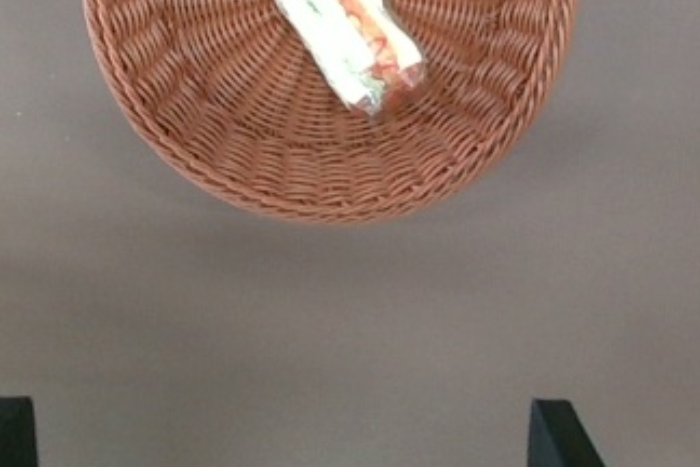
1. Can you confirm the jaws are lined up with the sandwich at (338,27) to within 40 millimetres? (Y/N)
N
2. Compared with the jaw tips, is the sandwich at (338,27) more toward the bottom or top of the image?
The sandwich at (338,27) is nearer the top of the image than the jaw tips.
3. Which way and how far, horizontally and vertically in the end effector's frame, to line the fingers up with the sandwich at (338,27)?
Aligning the claw with the sandwich at (338,27) in the end effector's frame takes 0.7 centimetres right and 6.5 centimetres up.
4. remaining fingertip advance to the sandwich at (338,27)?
The approach-axis offset between the TCP and the sandwich at (338,27) is 31.2 centimetres.
